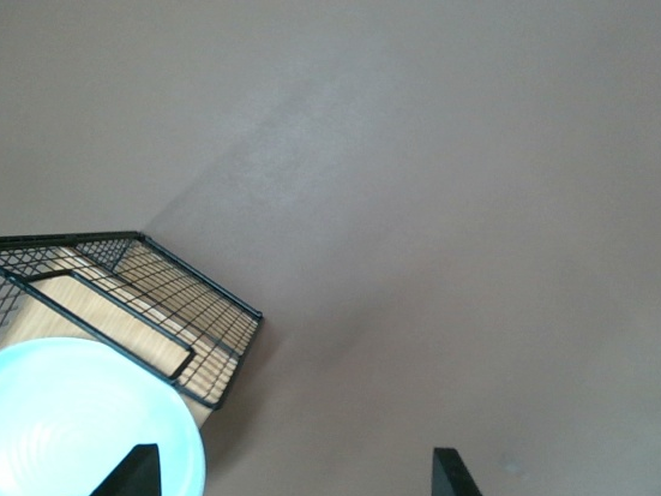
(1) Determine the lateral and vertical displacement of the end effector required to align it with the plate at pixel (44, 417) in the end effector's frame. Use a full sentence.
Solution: To center the plate at pixel (44, 417) on the tool axis, the gripper moves 0.198m left and 0.053m down.
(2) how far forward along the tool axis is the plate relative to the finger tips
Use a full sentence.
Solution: Only counting the approach direction, the plate is forward of the fingertip plane by 0.170m.
